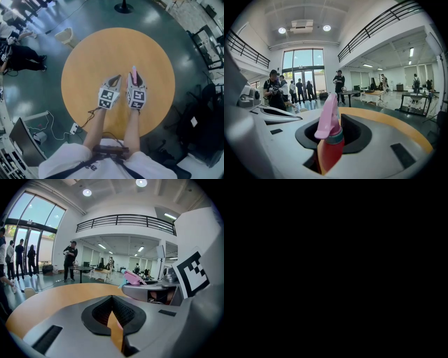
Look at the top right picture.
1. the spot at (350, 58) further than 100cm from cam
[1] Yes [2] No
[1]
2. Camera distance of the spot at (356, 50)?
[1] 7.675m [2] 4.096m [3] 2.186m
[3]
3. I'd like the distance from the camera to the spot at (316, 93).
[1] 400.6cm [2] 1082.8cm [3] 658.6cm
[1]
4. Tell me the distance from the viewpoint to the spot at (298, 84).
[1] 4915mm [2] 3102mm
[2]
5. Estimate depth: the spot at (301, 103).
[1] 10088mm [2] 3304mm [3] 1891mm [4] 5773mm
[2]
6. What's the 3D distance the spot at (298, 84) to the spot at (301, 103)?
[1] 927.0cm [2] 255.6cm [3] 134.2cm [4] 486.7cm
[3]
